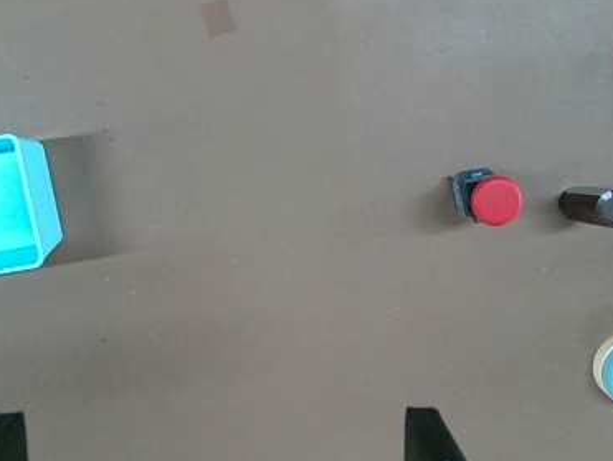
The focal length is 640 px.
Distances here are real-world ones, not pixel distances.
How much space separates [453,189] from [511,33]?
14.1 cm

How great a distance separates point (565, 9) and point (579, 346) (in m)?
0.296

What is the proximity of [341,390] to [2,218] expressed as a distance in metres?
0.344

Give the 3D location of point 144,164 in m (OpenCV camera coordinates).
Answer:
(-0.143, -0.059, 0.554)

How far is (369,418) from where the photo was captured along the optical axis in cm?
60.4

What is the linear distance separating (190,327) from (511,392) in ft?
0.971

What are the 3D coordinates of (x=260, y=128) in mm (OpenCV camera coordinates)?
(-41, -90, 552)

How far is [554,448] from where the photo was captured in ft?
2.020

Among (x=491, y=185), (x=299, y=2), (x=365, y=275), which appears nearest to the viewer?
(x=491, y=185)

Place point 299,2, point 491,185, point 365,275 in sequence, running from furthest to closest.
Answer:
point 365,275 > point 299,2 > point 491,185

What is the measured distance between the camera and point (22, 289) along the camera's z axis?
22.45 inches

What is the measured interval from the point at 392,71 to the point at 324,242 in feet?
0.522

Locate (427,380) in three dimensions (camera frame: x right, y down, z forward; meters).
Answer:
(0.108, 0.135, 0.600)

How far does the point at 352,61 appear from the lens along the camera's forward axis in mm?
545

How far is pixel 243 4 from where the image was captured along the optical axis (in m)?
0.532

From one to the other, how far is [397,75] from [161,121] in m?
0.208

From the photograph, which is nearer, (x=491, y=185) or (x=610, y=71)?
(x=491, y=185)

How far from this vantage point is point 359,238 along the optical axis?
1.881 feet

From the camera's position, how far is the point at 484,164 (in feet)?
1.857

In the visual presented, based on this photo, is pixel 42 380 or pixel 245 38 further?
pixel 42 380

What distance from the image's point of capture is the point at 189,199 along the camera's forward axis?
22.09 inches

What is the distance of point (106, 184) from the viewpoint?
556mm
